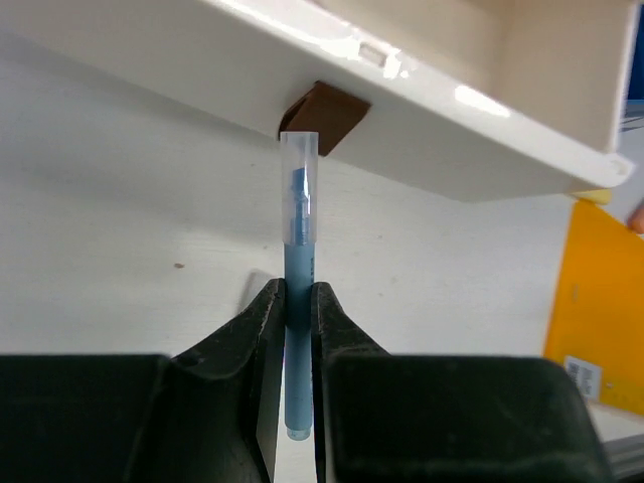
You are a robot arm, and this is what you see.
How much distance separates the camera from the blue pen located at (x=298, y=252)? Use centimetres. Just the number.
13.6
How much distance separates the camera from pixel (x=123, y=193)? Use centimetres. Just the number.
29.2
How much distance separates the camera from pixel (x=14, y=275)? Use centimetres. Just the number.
26.3
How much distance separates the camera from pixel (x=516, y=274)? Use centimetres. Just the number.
46.7
